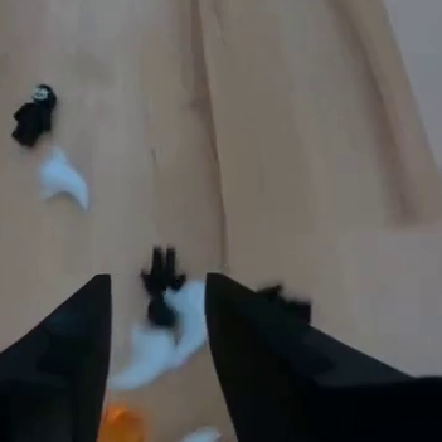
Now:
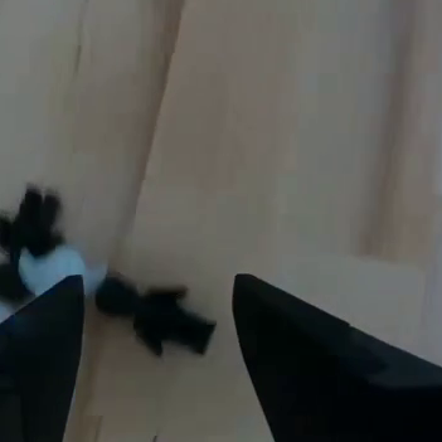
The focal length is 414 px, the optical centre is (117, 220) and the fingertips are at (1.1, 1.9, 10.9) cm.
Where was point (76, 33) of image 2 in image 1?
[148, 144]
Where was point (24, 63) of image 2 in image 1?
[121, 173]
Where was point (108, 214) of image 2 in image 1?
[210, 250]
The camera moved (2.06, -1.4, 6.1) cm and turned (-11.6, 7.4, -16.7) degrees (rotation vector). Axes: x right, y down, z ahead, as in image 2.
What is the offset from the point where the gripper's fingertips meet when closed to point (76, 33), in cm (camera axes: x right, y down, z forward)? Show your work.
Match in image 1: (148, 144)
Lens distortion: small
With the camera's turn undone = (148, 144) rotated by (11.6, -7.4, 16.7) degrees = (130, 60)
Parallax in x = 130 - 76 = 54 px
Pixels from centre = 130 - 117 = 13 px
Depth = (focal length * move right - pixels from centre * move ahead) / parallax = (414 * 2.06 - 13 * 6.1) / 54 = (852.84 - 79.3) / 54 = 773.54 / 54 = 14.3 cm
Right of the camera = (x - centre x) * depth / focal length = (76 - 117) * 14.3 / 414 = -1.4 cm
Down from the camera = (y - centre y) * depth / focal length = (33 - 220) * 14.3 / 414 = -6.5 cm
Offset = (right, down, depth) - fingertips = (-1.4, -6.5, 14.3) - (1.1, 1.9, 10.9) = (-2.5, -8.4, 3.4) cm
Between the fingers? no
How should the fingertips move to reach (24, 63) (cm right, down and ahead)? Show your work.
Match in image 1: (121, 173)
Lens distortion: small
With the camera's turn undone = (121, 173) rotated by (11.6, -7.4, 16.7) degrees = (94, 81)
Parallax in x = 94 - 24 = 70 px
Pixels from centre = 94 - 117 = -23 px
Depth = (focal length * move right - pixels from centre * move ahead) / parallax = (414 * 2.06 - (-23) * 6.1) / 70 = (852.84 - (-140.3)) / 70 = 993.14 / 70 = 14.2 cm
Right of the camera = (x - centre x) * depth / focal length = (24 - 117) * 14.2 / 414 = -3.2 cm
Down from the camera = (y - centre y) * depth / focal length = (63 - 220) * 14.2 / 414 = -5.4 cm
Offset = (right, down, depth) - fingertips = (-3.2, -5.4, 14.2) - (1.1, 1.9, 10.9) = (-4.3, -7.3, 3.3) cm
Between the fingers? no
